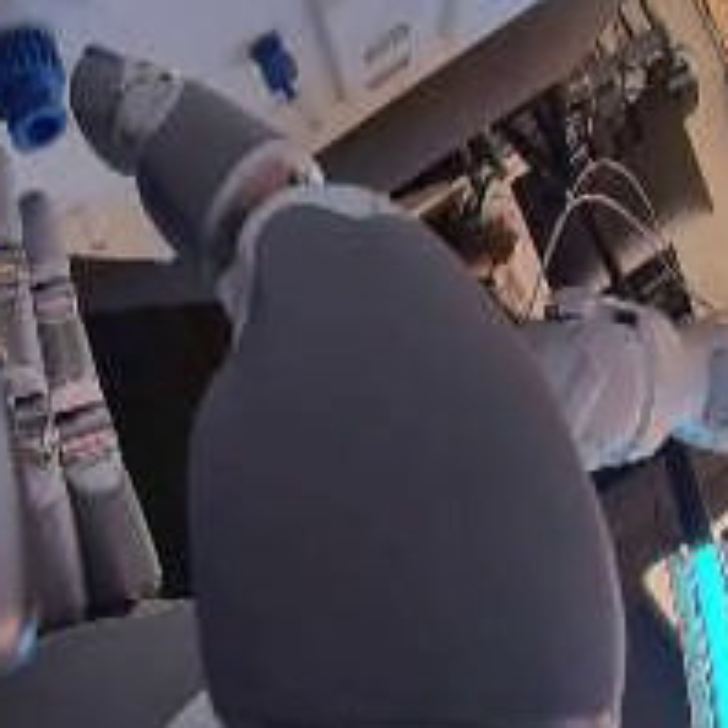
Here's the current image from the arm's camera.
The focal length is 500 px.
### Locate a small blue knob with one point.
(x=20, y=79)

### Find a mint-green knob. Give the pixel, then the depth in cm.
not in frame

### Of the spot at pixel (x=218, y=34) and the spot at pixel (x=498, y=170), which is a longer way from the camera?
the spot at pixel (x=498, y=170)

